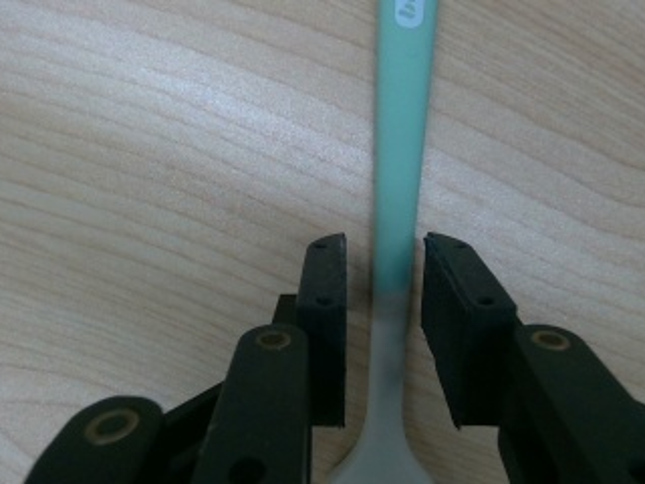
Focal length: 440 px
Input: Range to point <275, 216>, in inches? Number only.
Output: 4.5
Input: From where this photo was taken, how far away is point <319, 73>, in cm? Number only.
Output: 11.3
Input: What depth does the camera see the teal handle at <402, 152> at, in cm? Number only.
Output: 9.8
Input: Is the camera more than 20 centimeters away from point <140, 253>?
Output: nope
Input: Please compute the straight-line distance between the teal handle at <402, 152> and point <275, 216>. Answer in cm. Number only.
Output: 3.7
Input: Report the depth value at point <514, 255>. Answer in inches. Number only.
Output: 4.5
